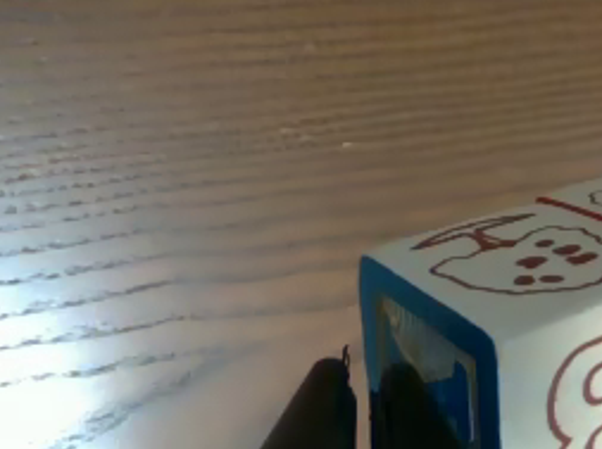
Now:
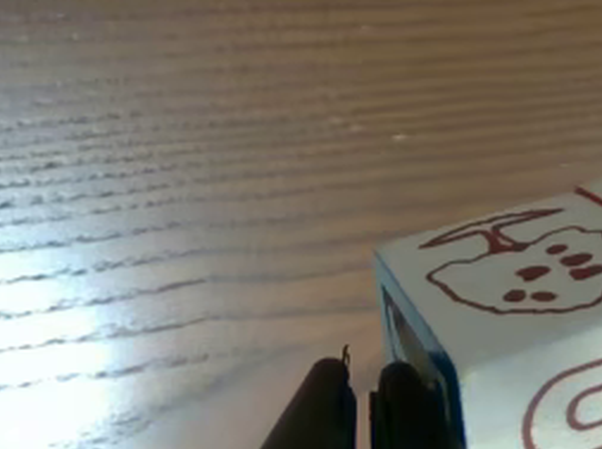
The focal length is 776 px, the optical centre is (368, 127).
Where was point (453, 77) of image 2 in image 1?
[394, 89]
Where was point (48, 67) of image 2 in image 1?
[19, 87]
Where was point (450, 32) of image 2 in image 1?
[390, 47]
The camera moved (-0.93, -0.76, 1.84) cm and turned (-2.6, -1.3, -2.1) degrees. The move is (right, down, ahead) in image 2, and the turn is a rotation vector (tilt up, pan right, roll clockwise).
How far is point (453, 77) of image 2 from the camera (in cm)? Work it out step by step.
In image 1: (394, 89)
Lens distortion: small
Corrected for the turn = (394, 89) rotated by (2.6, 1.3, 2.1) degrees = (414, 55)
Disparity in x = 414 - 453 = -39 px
Pixels from centre = 414 - 368 = 46 px
Depth = (focal length · move right - pixels from centre · move ahead) / disparity = (776 · (-0.93) - 46 · 1.84) / (-39) = (-721.68 - 84.64) / (-39) = -806.32 / (-39) = 20.7 cm
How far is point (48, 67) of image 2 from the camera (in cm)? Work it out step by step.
In image 1: (19, 87)
Lens distortion: small
Corrected for the turn = (19, 87) rotated by (2.6, 1.3, 2.1) degrees = (41, 40)
Disparity in y = 40 - 67 = -27 px
Pixels from centre = 40 - 127 = -87 px
Depth = (focal length · move down - pixels from centre · move ahead) / disparity = (776 · (-0.76) - (-87) · 1.84) / (-27) = (-589.76 - (-160.08)) / (-27) = -429.68 / (-27) = 15.9 cm
